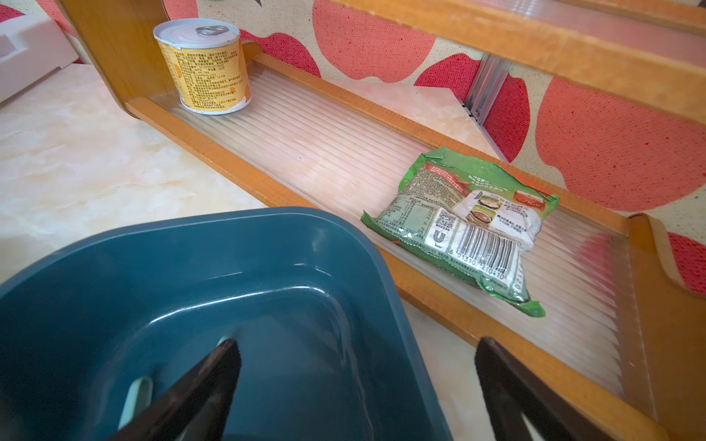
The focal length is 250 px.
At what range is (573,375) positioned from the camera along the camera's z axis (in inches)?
5.70

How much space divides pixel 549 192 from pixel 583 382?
6.34 inches

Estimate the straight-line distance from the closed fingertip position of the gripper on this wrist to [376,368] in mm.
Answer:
45

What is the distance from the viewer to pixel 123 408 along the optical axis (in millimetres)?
124

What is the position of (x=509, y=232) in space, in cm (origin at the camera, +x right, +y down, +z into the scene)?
(11.3, 1.4, 18.0)

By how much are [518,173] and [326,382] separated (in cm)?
25.0

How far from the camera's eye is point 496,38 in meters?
0.068

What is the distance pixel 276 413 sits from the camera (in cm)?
13.1

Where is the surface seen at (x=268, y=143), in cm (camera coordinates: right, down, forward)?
(-9.4, -7.1, 27.1)

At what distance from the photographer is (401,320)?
0.107 metres

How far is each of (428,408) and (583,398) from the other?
11.9cm

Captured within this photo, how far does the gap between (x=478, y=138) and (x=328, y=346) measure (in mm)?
308

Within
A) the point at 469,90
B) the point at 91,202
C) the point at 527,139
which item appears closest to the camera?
the point at 91,202

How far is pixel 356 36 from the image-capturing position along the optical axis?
376 millimetres

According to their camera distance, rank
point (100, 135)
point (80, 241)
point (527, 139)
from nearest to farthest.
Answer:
point (80, 241)
point (100, 135)
point (527, 139)

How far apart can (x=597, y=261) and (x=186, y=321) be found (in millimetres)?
317

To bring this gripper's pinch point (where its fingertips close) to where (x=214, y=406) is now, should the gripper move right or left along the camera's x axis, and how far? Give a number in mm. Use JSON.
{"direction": "left", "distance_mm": 48}

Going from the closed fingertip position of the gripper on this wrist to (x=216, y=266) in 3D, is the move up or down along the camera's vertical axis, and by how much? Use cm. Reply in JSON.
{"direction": "up", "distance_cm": 2.0}

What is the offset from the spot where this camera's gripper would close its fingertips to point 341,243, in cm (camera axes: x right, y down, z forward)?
(-0.9, -3.4, 5.1)

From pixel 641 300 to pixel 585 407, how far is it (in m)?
0.110

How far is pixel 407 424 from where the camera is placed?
102mm

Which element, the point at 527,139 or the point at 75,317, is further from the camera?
the point at 527,139

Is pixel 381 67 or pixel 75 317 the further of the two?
pixel 381 67

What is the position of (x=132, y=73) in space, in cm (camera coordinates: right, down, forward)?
(-22.3, -13.0, 24.7)

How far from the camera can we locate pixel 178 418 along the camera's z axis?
6.6 centimetres

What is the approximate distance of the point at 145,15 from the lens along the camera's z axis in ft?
0.755
